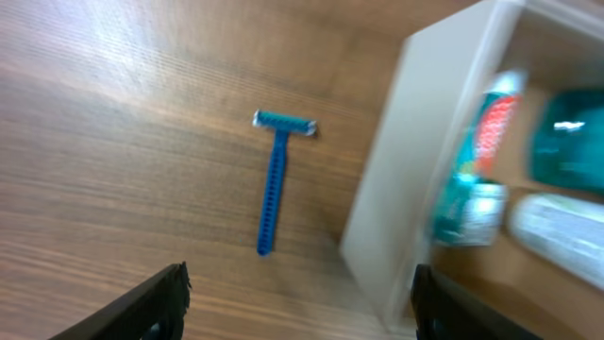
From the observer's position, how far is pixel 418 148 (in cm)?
18.9

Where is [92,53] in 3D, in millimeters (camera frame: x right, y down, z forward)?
(-150, -83, 215)

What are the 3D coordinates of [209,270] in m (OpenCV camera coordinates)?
(-0.078, 0.084, 0.256)

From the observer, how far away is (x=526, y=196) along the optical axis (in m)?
0.27

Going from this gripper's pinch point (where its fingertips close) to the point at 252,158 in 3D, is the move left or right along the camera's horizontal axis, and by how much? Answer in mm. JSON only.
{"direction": "left", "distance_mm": 39}

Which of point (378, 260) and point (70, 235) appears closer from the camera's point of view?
point (378, 260)

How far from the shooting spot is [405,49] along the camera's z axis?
9.59 inches

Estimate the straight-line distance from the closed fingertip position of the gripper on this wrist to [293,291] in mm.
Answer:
190

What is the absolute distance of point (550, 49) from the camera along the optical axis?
177 millimetres

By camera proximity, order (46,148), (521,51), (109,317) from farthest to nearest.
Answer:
(46,148) → (521,51) → (109,317)

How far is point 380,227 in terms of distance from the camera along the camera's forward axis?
0.21m

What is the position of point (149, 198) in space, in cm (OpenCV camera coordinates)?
(-12.0, 2.2, 23.9)

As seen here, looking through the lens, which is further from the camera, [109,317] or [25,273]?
[25,273]

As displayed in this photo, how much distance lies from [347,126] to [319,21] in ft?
0.27

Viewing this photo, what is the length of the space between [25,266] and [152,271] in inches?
3.69

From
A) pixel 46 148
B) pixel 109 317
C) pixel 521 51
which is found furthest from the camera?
pixel 46 148

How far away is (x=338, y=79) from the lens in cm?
24.2

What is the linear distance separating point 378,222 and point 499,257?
163 mm

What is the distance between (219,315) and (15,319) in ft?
0.52

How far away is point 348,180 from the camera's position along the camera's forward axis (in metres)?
0.26

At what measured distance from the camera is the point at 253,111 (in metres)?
0.24

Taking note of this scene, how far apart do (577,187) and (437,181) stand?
16.6 cm

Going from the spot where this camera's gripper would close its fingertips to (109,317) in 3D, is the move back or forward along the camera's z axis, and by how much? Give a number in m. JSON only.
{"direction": "back", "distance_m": 0.034}

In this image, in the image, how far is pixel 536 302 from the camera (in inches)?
11.81

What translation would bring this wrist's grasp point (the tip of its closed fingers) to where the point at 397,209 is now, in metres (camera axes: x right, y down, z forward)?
(0.061, -0.009, 0.100)

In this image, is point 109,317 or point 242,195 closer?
point 109,317

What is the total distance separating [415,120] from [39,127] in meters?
0.27
